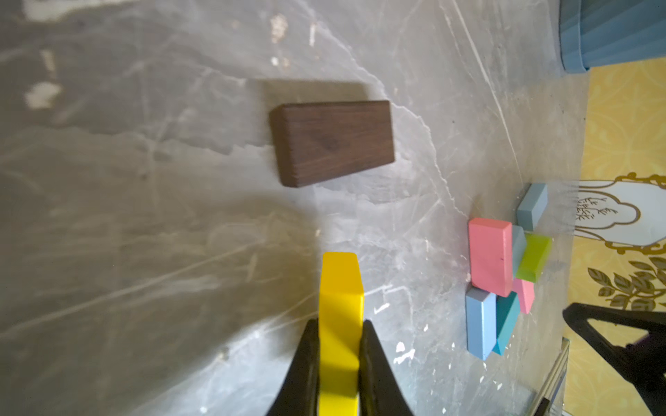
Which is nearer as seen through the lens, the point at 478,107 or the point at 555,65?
the point at 478,107

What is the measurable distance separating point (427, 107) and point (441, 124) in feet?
0.063

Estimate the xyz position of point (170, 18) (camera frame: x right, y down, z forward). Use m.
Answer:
(-0.052, -0.055, 0.074)

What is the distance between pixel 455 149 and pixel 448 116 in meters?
0.026

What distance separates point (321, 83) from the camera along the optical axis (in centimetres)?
10.8

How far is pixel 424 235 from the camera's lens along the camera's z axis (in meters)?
0.169

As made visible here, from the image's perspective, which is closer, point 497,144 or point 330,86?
point 330,86

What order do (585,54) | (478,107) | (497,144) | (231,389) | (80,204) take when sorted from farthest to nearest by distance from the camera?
(585,54), (497,144), (478,107), (231,389), (80,204)

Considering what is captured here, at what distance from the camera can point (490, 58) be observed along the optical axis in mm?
208

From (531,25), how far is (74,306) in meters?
0.415

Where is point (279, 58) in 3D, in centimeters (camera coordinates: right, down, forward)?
(-2.3, -5.5, 9.6)

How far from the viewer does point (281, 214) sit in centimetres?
10.1

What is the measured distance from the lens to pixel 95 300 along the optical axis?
6.9 cm

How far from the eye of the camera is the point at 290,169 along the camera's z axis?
0.089 m

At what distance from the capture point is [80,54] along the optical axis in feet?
0.208

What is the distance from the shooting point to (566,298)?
51.6 centimetres

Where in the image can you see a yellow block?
[340,288]

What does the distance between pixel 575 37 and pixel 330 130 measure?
0.439 metres
